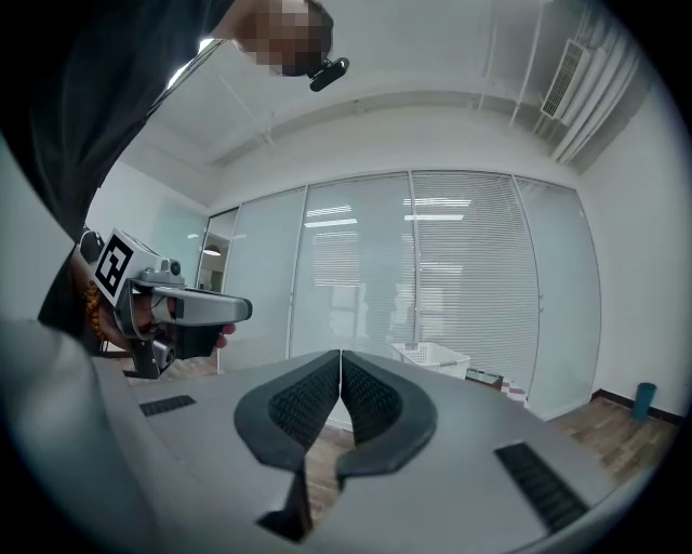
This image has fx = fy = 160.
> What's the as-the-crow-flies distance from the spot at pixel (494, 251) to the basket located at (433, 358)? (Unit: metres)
About 1.018 metres.
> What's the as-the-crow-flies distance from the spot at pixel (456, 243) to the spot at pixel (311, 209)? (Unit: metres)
About 1.427 metres.
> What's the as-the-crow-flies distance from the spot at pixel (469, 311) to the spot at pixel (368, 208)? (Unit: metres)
About 1.242 metres.
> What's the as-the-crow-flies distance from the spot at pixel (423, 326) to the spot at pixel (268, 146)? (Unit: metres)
About 3.129 metres.
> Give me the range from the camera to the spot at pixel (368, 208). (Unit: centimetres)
Approximately 147.9 centimetres.
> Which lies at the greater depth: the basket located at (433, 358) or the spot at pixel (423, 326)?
The spot at pixel (423, 326) lies farther out.
